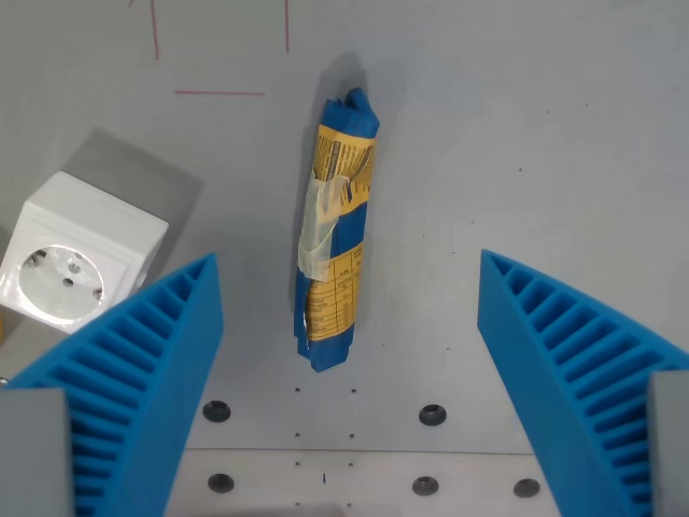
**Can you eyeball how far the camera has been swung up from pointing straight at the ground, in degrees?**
25 degrees.

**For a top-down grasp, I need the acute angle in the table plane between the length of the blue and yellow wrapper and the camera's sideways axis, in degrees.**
84 degrees.

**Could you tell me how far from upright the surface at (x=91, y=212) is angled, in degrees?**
4 degrees.

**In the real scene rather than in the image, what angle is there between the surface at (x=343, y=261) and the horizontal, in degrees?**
45 degrees.

